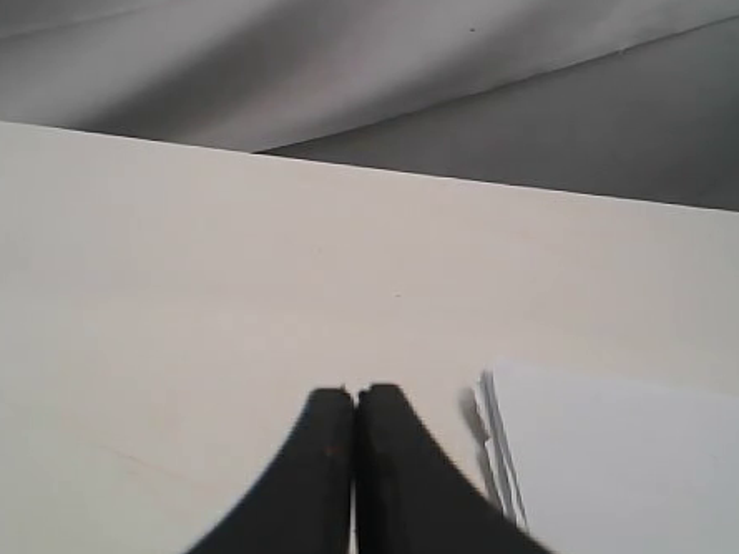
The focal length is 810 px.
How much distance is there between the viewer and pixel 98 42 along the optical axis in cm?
91.3

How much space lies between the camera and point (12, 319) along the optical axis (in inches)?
18.04

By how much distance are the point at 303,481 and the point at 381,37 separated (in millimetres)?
932

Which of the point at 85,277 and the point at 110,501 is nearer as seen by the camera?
the point at 110,501

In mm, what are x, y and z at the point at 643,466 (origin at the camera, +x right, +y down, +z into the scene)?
(141, 98, 430)

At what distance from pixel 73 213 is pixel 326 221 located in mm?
183

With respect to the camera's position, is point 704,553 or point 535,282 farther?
point 535,282

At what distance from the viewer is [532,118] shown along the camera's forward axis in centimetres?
105.5

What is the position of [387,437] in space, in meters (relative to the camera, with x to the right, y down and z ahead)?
(0.002, 0.019, 0.099)

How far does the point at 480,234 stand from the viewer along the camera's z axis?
64.5cm

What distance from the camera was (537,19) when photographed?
0.983 m

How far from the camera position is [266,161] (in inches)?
27.74

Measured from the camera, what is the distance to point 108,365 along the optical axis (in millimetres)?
436

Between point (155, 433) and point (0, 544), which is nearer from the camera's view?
point (0, 544)

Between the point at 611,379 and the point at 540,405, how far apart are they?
0.060 meters

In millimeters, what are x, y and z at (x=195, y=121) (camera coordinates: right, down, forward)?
(-212, -189, 987)

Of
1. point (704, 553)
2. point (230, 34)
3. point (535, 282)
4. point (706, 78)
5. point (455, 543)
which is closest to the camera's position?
point (455, 543)

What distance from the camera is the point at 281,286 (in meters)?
0.534

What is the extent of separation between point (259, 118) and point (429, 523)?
95.6cm

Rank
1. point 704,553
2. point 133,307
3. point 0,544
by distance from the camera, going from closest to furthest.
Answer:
point 0,544, point 704,553, point 133,307

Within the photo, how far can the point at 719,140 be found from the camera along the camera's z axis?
110.1cm

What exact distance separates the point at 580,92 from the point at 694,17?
156mm

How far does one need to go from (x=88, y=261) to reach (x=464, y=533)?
0.484 m
